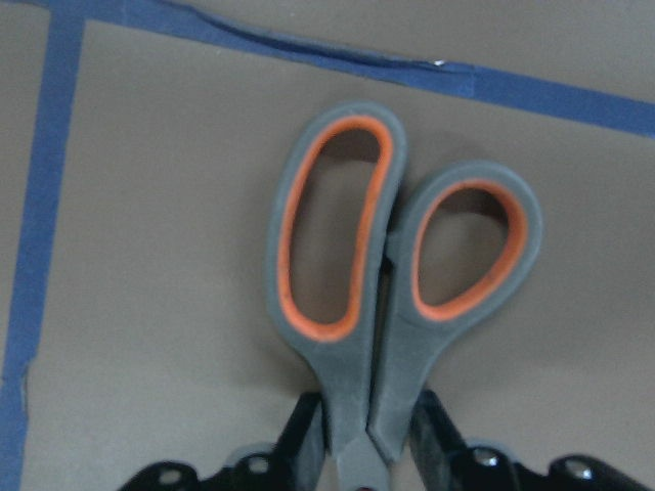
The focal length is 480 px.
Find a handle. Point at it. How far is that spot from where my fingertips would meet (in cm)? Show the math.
Where the fingertips would meet: at (364, 418), depth ≈ 16.0 cm
Handle: at (338, 348), depth ≈ 13.8 cm
Ahead = object depth - fingertip depth = 13.8 - 16.0 = -2.2 cm
Right of the fingertips ≈ -0.9 cm
Down from the fingertips ≈ -2.8 cm
Total distance = √(ahead² + right² + down²) = √((-2.2)² + (-0.9)² + (-2.8)²) = 3.7 cm
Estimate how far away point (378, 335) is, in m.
0.144
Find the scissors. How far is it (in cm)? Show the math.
Location: (366, 414)
Edges: (269, 228), (448, 344)
Size in pixels = √((448 - 269)² + (344 - 228)²) = 213 px
True size ≈ 6.3 cm
Distance = focal length · true size / size in pixels = 480 · 6.3 / 213 = 14.2 cm
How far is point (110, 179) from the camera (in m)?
0.141
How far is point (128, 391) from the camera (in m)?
0.148
